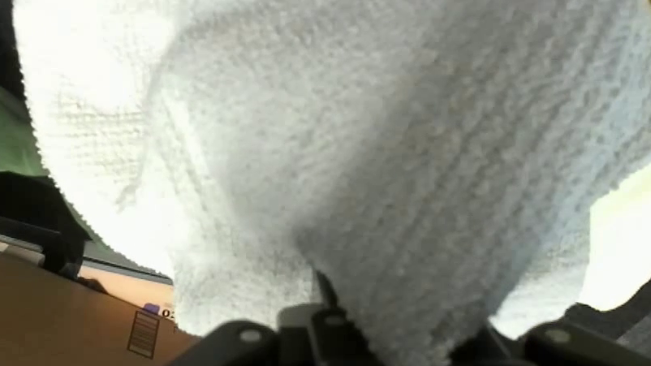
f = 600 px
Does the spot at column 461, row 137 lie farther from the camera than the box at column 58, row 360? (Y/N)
N.
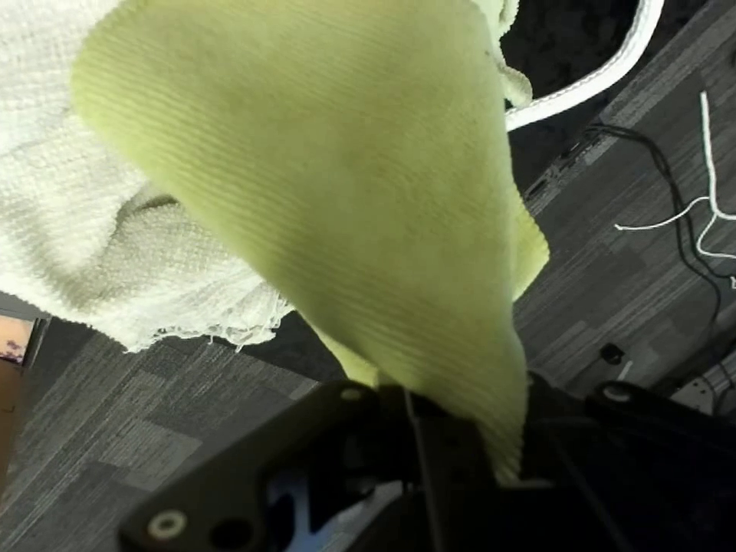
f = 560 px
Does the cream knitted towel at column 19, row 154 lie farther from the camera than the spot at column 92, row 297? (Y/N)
N.
